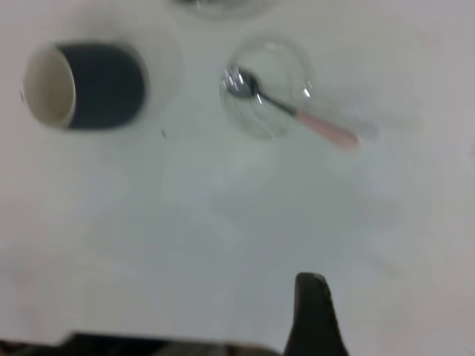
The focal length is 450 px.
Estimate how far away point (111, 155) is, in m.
0.530
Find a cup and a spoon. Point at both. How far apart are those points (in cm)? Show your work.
Cup: at (79, 85), depth: about 40.1 cm
Spoon: at (240, 81), depth: about 41.4 cm
Gap in the image plane: about 14.2 cm
Depth gap = 41.4 - 40.1 = 1.3 cm
Straight-line distance = sqrt(gap in the image plane^2 + depth gap^2) = sqrt(14.2^2 + 1.3^2) = 14.3 cm
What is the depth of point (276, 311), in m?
0.452
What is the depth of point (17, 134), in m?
0.621
